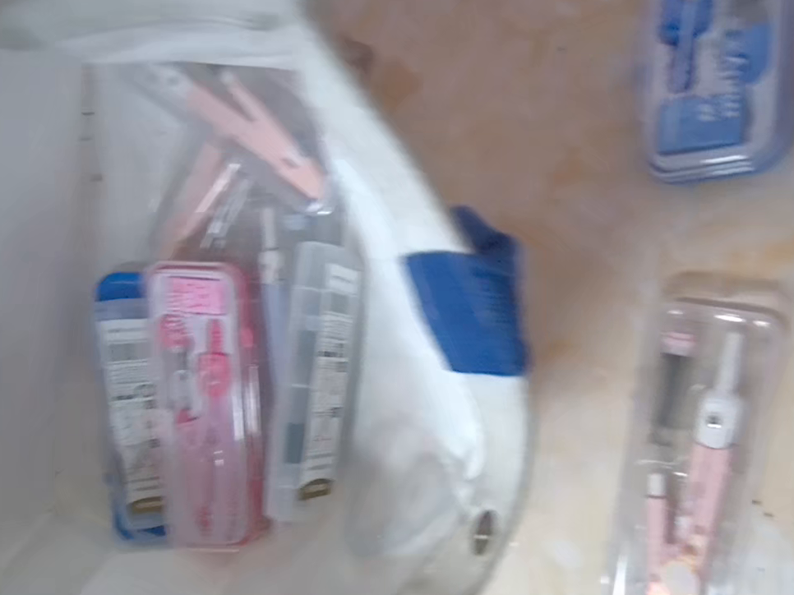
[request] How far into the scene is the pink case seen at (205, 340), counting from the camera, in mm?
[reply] Estimated at 288 mm.
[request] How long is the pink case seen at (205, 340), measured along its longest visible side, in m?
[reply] I'd say 0.150 m.
